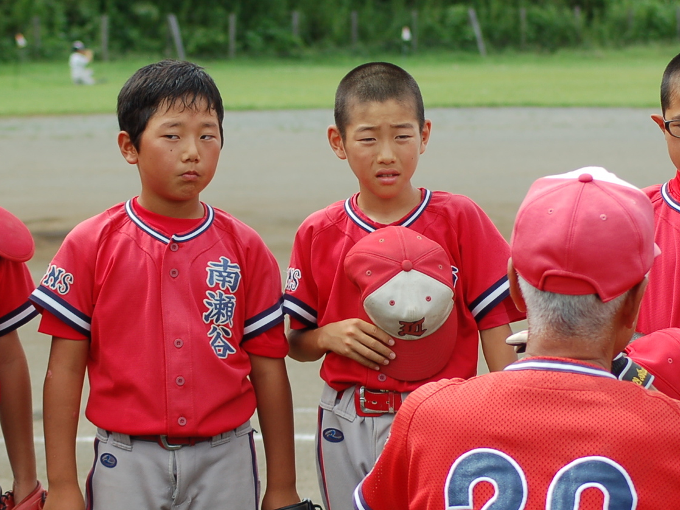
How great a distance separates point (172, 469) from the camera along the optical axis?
6.19 m

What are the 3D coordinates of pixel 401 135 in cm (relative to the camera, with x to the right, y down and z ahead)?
(18, -35, 672)

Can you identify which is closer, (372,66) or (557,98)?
(372,66)

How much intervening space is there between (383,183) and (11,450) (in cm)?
133

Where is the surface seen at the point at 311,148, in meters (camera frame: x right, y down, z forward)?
(-0.43, -1.61, 34.44)

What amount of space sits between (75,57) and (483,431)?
179 feet

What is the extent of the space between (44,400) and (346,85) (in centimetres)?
148

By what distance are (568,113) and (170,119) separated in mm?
36050

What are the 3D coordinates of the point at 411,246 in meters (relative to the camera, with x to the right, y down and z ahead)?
(0.20, -0.02, 6.29)

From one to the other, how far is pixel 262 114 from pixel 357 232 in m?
36.7

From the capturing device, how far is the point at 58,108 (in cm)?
4607

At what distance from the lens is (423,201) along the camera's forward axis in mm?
6832

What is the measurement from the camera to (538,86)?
177 ft

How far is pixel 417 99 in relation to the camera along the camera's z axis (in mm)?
6966

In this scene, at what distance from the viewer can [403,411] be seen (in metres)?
4.20

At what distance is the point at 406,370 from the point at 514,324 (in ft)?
27.2

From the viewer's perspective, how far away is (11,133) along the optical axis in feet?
127

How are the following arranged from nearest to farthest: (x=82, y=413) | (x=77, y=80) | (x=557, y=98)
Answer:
(x=82, y=413)
(x=557, y=98)
(x=77, y=80)

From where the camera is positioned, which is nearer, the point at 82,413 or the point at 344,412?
the point at 344,412

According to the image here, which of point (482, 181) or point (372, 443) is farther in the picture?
point (482, 181)

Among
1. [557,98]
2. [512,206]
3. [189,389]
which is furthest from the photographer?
[557,98]

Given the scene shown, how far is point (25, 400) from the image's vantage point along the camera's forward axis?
6.67 meters

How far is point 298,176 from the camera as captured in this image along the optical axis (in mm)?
29242
